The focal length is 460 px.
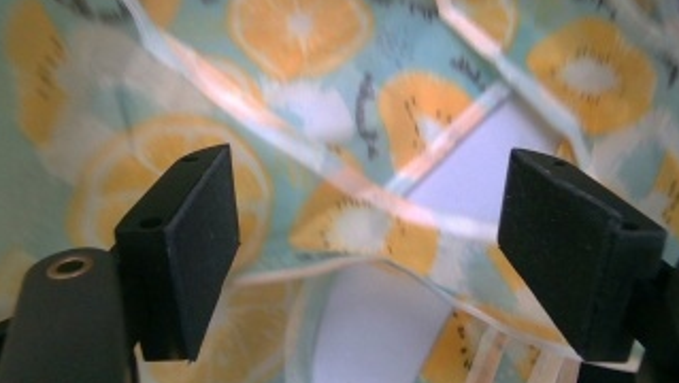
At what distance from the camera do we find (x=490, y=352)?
0.138 meters

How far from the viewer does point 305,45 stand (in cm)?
17.0

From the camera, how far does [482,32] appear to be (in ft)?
0.588

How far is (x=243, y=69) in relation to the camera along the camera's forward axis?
0.529ft

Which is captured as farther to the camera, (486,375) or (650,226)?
(486,375)

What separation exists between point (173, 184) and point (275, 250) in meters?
0.061

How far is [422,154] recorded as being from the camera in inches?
6.48

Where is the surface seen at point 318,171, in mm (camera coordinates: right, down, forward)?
(-7, -7, 155)

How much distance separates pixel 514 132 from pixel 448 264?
0.060m

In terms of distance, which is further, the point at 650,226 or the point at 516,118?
the point at 516,118

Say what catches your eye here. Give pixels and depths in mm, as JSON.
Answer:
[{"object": "cloth", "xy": [303, 9], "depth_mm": 172}]

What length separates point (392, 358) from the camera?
13.9 centimetres

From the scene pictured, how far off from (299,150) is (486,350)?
0.282 ft

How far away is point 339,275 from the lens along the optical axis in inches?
5.77

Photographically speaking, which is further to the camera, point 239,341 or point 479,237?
point 479,237

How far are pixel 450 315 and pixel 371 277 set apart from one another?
2.7 centimetres

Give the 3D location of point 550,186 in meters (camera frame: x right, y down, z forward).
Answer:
(0.042, -0.001, 0.091)

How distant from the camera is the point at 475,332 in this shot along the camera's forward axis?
141mm
